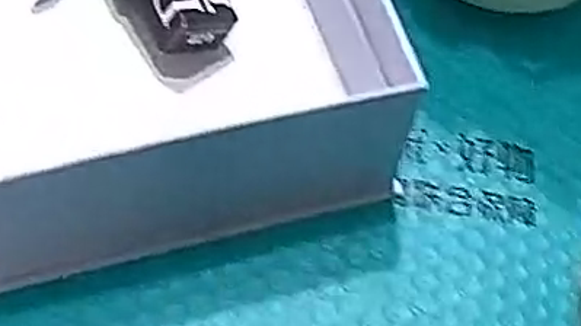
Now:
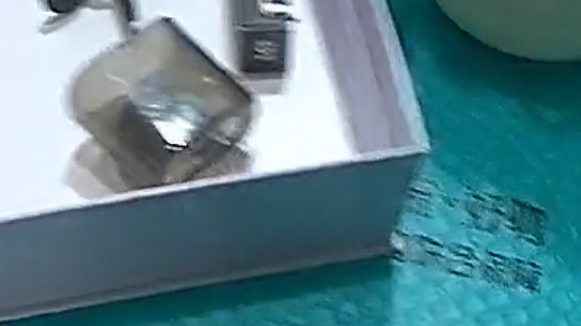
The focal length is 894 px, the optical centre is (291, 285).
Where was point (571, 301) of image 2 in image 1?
[567, 234]
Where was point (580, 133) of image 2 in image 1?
[558, 78]
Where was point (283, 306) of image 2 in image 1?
[292, 254]
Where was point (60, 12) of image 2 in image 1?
out of view
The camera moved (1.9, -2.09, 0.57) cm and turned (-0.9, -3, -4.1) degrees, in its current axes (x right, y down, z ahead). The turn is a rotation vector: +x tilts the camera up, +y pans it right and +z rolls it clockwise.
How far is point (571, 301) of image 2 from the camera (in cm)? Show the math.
Same point in image 1: (567, 234)
Lens distortion: too large to triangulate
Depth by eye ≈ 29.2 cm
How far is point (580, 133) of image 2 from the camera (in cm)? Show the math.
Same point in image 1: (558, 78)
Lens distortion: too large to triangulate
Depth by eye ≈ 32.3 cm
